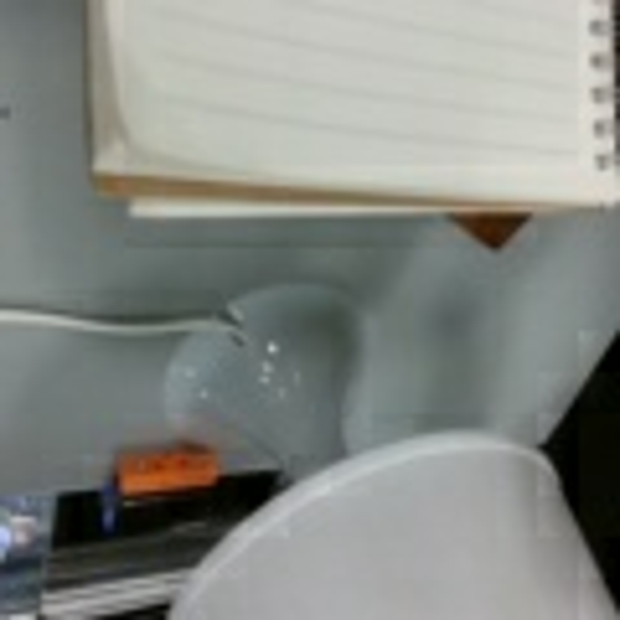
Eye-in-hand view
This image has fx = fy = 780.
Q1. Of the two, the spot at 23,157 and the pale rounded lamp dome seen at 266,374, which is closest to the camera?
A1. The spot at 23,157 is in front.

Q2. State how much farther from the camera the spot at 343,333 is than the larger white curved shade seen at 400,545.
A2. It's 6.9 in farther away.

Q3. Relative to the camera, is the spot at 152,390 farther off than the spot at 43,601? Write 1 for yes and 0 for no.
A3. 0

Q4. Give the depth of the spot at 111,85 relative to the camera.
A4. Roughly 5.6 in.

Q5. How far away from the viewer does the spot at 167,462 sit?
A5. It's about 18.2 in away.

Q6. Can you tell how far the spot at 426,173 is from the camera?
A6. I'd say 6.9 in.

